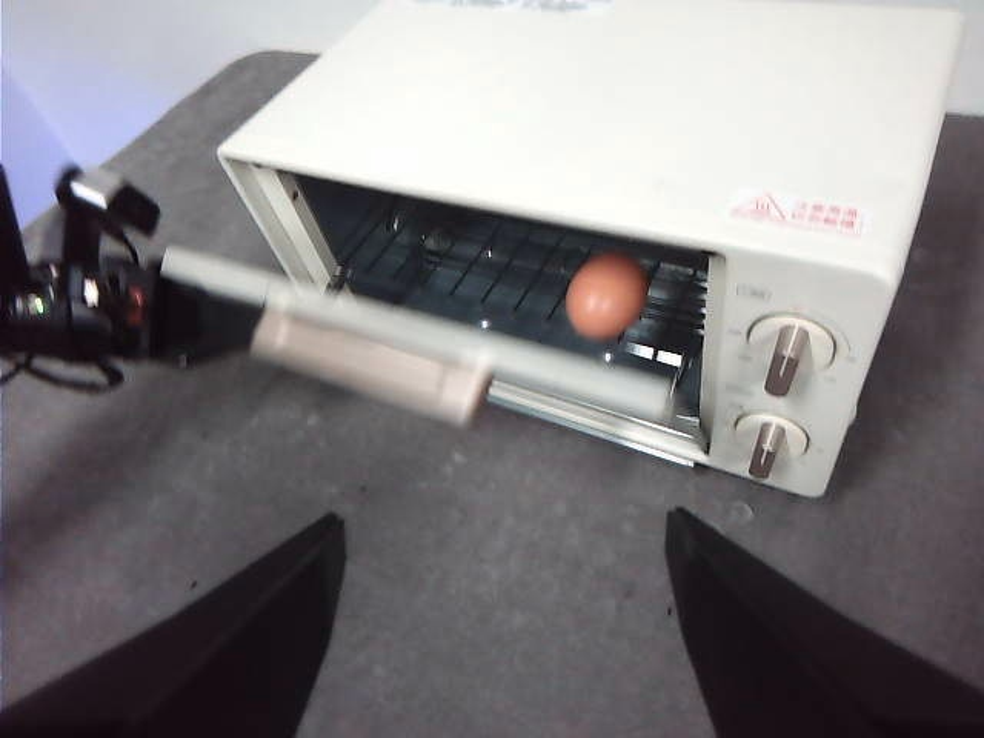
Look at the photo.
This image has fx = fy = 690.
how wide the egg is?
A) 2 cm
B) 3 cm
C) 5 cm

C) 5 cm

Work out how far the cream toaster oven is from the camera's viewpoint.
A) 20 cm
B) 34 cm

B) 34 cm

If I'm looking through this camera, how far away is the egg?
A) 5 cm
B) 19 cm
C) 38 cm
D) 9 cm

C) 38 cm

